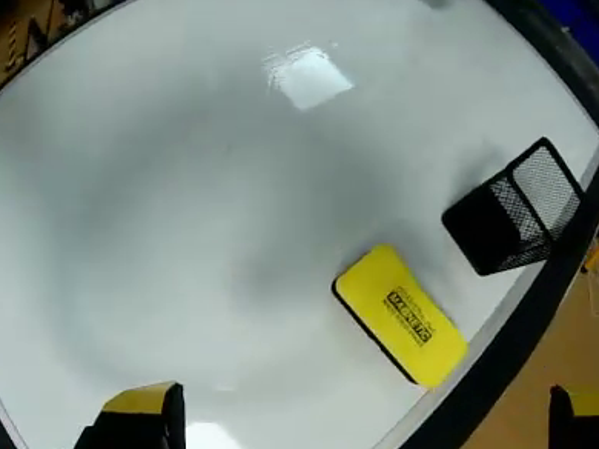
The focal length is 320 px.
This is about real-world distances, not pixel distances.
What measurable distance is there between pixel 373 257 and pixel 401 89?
197mm

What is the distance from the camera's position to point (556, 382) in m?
0.979

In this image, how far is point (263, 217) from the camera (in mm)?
252

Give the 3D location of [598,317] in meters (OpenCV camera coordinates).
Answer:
(1.536, 0.471, 1.099)

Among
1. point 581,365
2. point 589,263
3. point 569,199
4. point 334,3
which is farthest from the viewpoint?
point 589,263

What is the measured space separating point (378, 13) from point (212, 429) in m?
0.485

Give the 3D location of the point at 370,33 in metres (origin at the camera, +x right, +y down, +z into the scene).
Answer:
(0.074, -0.235, 0.339)

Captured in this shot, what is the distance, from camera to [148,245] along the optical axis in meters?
0.235

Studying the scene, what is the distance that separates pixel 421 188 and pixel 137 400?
0.270 meters

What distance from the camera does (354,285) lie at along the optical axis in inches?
8.65

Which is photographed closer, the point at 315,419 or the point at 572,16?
the point at 315,419

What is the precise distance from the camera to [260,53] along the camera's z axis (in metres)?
0.307

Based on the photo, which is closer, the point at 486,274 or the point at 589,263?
the point at 486,274

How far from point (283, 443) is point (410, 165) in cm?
26.1

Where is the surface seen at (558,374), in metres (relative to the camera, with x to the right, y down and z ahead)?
(1.135, 0.674, 0.991)

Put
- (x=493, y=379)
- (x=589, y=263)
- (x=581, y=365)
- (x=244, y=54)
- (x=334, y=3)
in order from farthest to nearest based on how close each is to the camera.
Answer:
(x=589, y=263) > (x=581, y=365) > (x=334, y=3) > (x=244, y=54) > (x=493, y=379)

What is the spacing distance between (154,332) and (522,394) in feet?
4.569

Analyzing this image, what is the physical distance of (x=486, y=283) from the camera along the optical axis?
0.843ft

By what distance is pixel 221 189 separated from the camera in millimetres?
256

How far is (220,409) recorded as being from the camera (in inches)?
8.01

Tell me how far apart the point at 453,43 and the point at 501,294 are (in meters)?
0.337

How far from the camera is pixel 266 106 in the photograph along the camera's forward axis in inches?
11.22

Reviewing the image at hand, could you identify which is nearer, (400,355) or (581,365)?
(400,355)
